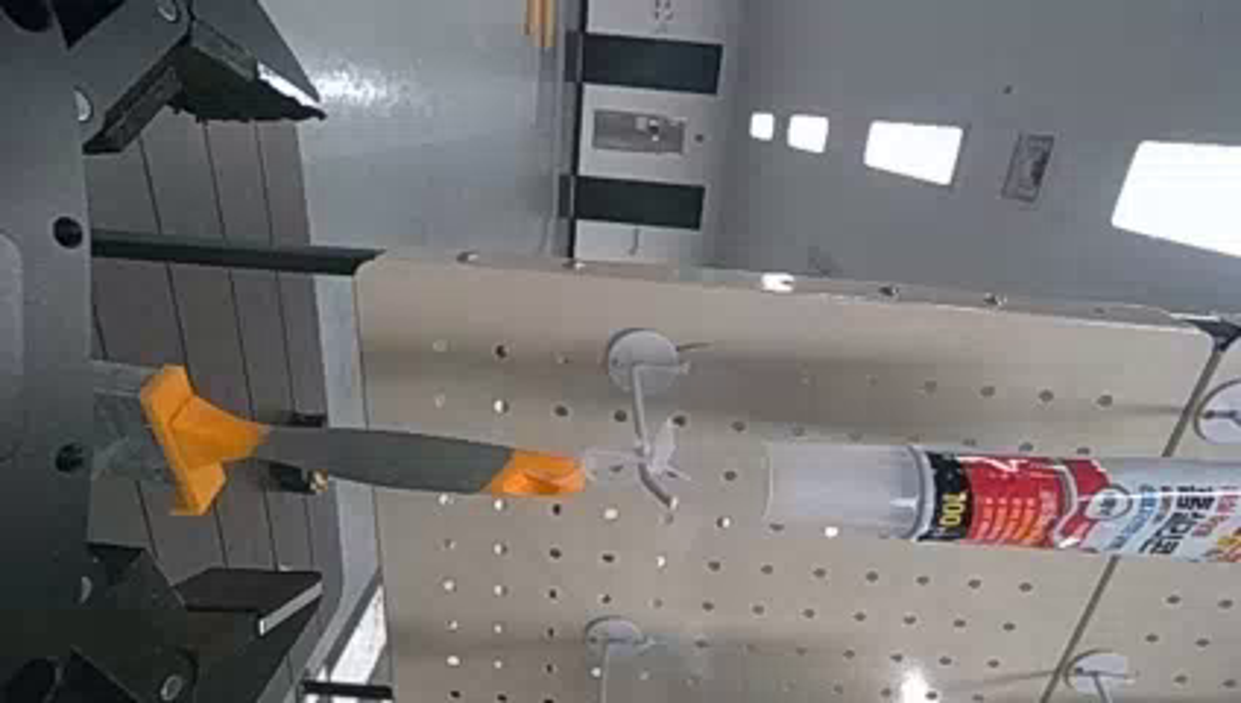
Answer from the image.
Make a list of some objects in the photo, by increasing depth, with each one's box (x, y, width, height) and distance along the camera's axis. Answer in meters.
- orange and gray scraper: [94, 360, 491, 156]; 0.203 m
- caulk tube: [767, 442, 474, 120]; 0.212 m
- white pegboard hook: [588, 331, 103, 179]; 0.296 m
- beige pegboard: [357, 255, 855, 448]; 0.358 m
- white pegboard hook: [585, 618, 65, 47]; 0.367 m

